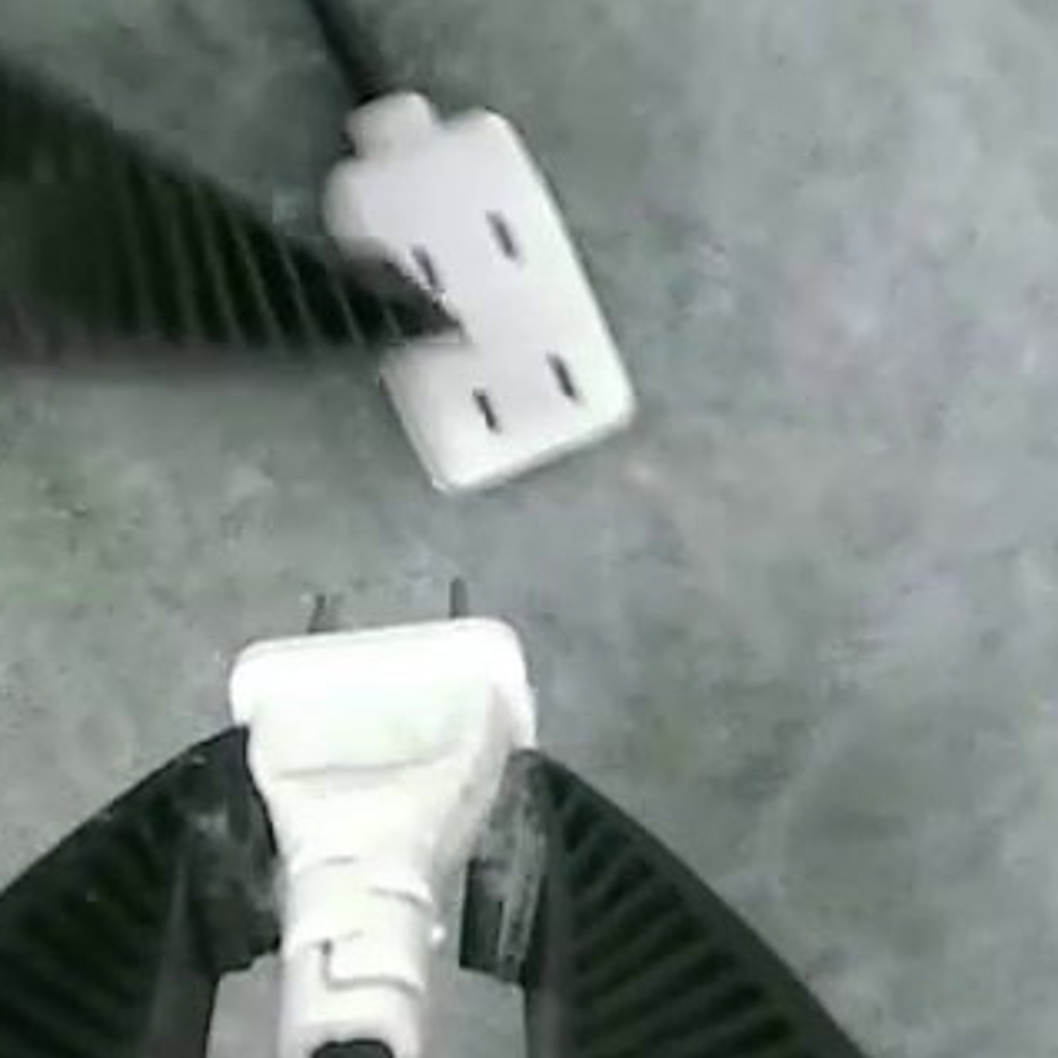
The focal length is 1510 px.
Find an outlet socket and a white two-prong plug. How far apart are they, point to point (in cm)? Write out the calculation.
Outlet socket: pixel (474, 334), depth ≈ 21.7 cm
White two-prong plug: pixel (377, 706), depth ≈ 13.1 cm
Offset across the image ≈ 4.6 cm
Depth offset = 21.7 − 13.1 = 8.6 cm
Distance = √(offset across the image² + depth offset²) = √(4.6² + 8.6²) = 9.8 cm
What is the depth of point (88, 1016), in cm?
9.8
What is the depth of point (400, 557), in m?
0.241
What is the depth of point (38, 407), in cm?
22.8
